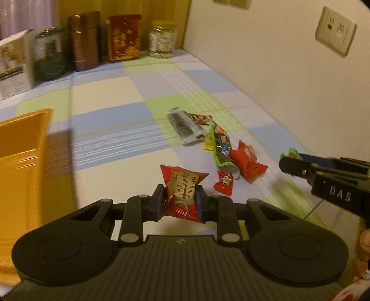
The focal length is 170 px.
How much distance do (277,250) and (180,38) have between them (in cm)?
78.4

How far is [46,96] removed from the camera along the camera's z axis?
0.353 meters

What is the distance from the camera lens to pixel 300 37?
0.860ft

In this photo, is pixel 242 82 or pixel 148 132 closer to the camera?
pixel 148 132

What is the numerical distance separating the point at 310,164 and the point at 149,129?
0.872 ft

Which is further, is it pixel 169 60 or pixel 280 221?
pixel 169 60

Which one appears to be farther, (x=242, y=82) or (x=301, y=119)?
(x=242, y=82)

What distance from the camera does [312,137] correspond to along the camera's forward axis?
32.1cm

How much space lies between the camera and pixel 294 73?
1.044 feet

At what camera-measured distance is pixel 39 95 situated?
35.2 centimetres

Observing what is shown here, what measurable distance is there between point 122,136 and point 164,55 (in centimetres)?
41.5

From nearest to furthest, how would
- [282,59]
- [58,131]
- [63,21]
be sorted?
[58,131] → [282,59] → [63,21]

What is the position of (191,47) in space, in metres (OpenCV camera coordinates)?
(0.046, -0.414, 0.639)

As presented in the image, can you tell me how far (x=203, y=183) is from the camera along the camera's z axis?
25.4 cm

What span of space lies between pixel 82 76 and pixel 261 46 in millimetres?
523

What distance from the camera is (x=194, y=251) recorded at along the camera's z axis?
54 millimetres

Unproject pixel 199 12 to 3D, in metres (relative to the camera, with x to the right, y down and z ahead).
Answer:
(0.074, -0.517, 0.516)

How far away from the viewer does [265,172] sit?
283 millimetres

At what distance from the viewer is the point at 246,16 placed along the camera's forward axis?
364 millimetres

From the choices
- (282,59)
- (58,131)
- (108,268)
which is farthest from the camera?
(282,59)

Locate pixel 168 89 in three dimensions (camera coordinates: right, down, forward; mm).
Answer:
(-29, -145, 425)

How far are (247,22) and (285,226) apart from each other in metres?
0.518

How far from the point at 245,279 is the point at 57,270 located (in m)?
0.061
